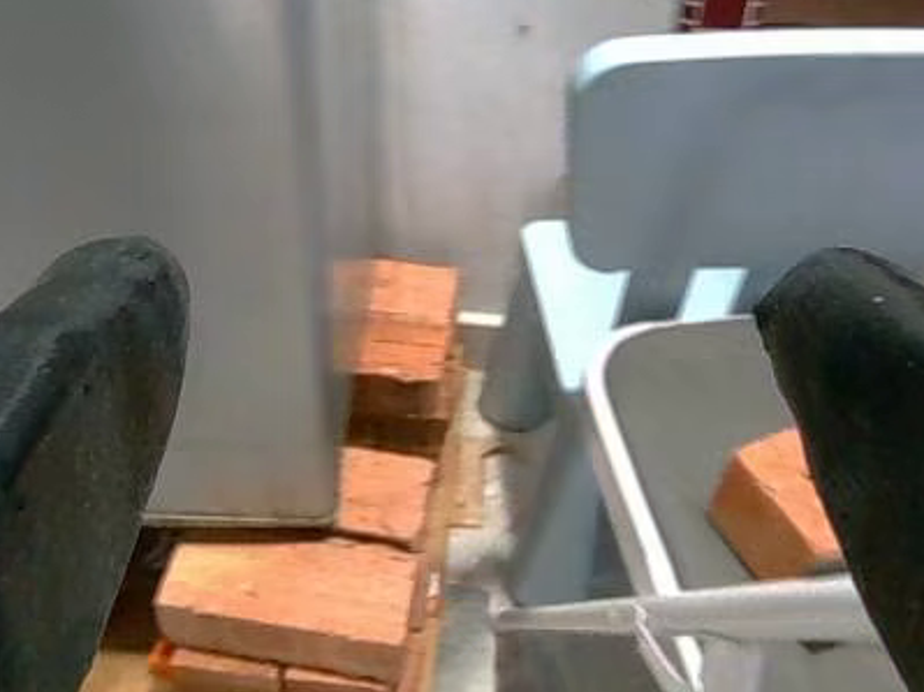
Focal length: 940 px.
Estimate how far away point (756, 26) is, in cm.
89.4
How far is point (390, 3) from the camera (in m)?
0.933
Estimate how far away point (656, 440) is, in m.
0.616
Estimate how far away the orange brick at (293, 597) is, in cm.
76.9
